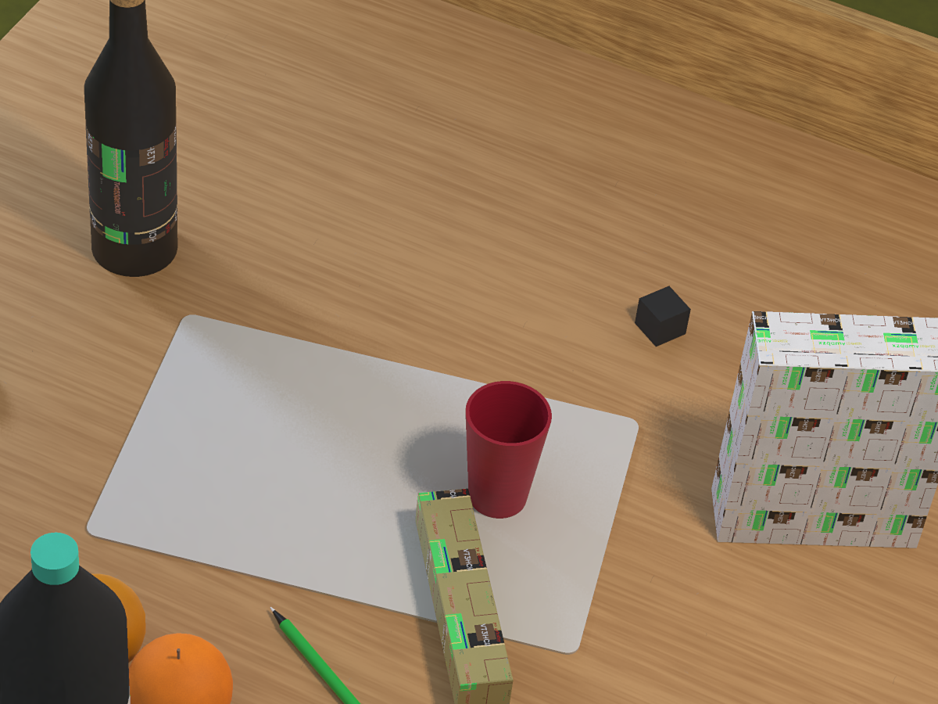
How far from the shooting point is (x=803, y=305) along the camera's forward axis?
7.332 feet

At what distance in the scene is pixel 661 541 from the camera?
2.04 m

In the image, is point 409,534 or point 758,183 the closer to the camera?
point 409,534

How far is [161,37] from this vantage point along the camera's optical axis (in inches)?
95.09

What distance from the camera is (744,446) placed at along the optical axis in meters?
1.95

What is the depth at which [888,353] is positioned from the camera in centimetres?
190.3

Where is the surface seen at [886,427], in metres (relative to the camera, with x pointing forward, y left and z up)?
(1.941, -0.324, -0.058)

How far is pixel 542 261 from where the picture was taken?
7.372 feet

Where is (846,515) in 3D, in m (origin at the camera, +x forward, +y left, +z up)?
(2.020, -0.305, -0.132)

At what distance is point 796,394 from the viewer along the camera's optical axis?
1.91 m

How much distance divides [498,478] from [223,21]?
2.193 feet

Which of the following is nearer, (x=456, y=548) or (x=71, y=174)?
(x=456, y=548)

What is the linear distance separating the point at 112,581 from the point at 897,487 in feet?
2.05

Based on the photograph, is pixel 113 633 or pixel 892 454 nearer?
pixel 113 633

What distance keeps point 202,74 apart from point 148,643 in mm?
666

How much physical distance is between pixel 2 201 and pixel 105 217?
145mm

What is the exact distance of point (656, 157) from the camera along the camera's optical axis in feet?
7.72
